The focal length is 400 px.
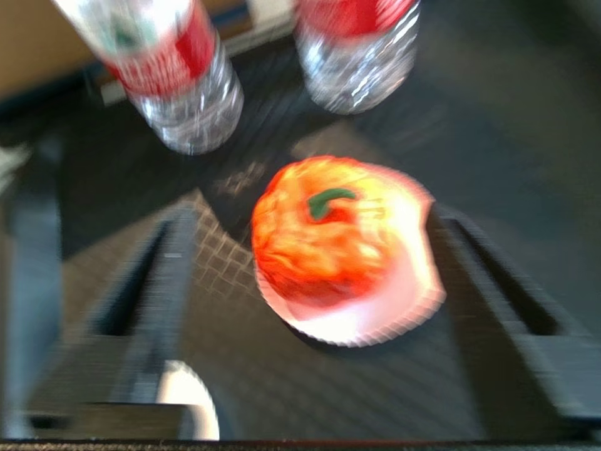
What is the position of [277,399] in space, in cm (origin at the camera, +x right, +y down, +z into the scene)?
(-1.3, 9.7, 22.3)

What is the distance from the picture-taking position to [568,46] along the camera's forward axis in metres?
0.271

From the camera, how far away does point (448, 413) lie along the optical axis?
207 millimetres

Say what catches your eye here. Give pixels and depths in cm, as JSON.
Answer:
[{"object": "fuzzy orange-red fruit", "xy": [332, 244], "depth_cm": 17.9}]

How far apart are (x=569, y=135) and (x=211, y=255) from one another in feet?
0.761

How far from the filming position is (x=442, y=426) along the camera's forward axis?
20.6cm

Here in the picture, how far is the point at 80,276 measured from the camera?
0.884ft

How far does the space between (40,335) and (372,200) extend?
0.228m

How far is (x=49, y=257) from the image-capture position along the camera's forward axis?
27.4 centimetres

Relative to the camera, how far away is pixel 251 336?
238 millimetres

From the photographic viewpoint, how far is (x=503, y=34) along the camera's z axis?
0.282m

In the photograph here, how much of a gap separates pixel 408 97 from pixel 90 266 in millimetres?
248

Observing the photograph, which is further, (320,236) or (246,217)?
(246,217)

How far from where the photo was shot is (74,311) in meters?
0.261

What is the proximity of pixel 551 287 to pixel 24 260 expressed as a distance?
1.067ft

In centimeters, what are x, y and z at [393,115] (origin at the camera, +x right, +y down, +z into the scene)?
(6.2, -7.4, 27.4)

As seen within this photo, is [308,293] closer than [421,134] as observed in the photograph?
Yes
